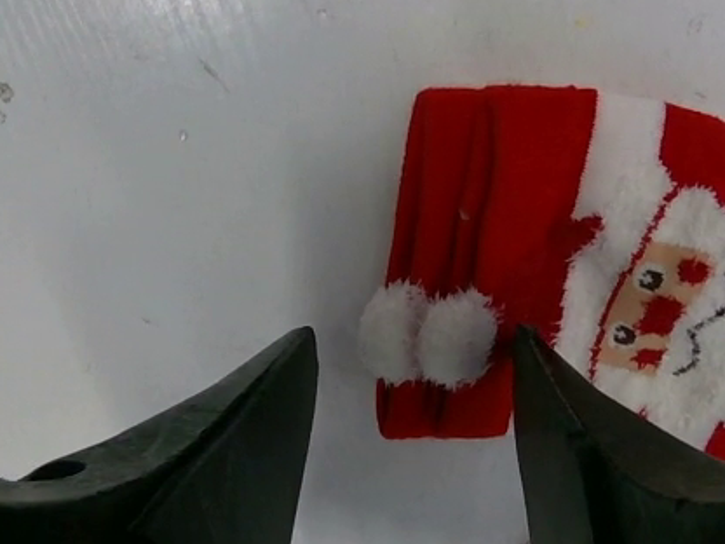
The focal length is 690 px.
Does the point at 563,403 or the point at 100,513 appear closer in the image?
the point at 100,513

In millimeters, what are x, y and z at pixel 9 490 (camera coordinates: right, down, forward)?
(-34, 21, 71)

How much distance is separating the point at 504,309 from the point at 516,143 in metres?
0.04

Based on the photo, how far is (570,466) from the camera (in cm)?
8.0

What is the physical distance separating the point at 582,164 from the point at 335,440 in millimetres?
91

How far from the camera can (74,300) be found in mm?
162

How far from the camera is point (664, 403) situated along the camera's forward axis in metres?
0.15

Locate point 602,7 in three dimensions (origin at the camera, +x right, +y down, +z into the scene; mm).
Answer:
(48, -53, 133)

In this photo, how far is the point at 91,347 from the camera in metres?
0.17

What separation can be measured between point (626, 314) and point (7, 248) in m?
0.14

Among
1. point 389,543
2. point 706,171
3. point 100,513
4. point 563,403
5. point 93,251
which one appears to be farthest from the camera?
point 389,543

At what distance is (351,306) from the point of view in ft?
0.52

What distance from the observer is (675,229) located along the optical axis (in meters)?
0.14

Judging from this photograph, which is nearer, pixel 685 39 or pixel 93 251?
pixel 685 39

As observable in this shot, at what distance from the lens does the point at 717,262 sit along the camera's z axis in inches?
5.34

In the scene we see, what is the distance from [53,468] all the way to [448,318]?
82 mm

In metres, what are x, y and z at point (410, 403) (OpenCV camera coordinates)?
(0.011, 0.029, 0.153)

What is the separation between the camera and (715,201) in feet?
0.43

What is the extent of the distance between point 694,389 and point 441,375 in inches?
2.35

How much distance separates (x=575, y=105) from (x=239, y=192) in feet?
0.24

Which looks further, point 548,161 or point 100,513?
point 548,161

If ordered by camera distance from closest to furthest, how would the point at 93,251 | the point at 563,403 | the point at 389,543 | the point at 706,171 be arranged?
1. the point at 563,403
2. the point at 706,171
3. the point at 93,251
4. the point at 389,543

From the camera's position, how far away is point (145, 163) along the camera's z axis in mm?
149
